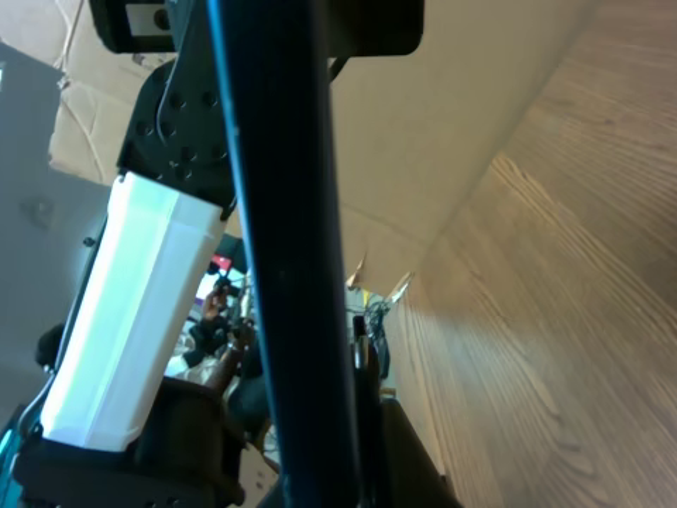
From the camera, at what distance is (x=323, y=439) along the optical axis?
55 mm

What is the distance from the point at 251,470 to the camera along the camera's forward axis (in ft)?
1.180

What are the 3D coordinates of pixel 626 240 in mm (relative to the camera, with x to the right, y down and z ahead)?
(318, -15, 479)

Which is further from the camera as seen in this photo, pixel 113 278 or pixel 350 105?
pixel 350 105

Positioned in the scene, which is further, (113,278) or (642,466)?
(642,466)

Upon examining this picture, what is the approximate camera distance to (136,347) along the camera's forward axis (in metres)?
0.267

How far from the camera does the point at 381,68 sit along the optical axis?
0.764 metres

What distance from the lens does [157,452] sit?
30.7 cm

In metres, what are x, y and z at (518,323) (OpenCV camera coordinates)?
(0.241, 0.093, 0.594)

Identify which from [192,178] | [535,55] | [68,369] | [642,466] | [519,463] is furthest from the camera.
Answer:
[535,55]

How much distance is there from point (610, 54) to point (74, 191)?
467.9 cm

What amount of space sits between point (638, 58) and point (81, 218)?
4791mm

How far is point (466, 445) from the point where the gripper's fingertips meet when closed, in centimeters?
57.8

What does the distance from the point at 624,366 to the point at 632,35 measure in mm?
458

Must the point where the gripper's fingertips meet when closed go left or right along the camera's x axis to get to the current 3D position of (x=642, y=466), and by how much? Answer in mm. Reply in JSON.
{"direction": "right", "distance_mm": 259}

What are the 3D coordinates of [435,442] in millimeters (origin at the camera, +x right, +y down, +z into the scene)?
(144, 278, 668)

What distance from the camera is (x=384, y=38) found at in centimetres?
13.9

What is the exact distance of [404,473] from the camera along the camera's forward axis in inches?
2.43

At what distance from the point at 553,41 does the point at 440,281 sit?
45.9 centimetres

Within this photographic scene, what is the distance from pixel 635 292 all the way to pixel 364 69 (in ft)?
1.768

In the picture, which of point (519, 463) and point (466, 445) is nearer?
point (519, 463)

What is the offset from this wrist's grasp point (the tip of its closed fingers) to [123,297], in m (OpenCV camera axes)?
(-0.121, -0.012, 0.159)

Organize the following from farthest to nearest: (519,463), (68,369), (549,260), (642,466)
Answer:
(549,260)
(519,463)
(642,466)
(68,369)

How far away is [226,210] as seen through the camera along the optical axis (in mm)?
238

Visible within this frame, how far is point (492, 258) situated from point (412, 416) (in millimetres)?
292

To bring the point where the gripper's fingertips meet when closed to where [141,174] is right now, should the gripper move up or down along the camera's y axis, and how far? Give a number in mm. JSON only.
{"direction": "up", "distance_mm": 73}

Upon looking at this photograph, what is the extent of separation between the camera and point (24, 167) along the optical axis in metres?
4.244
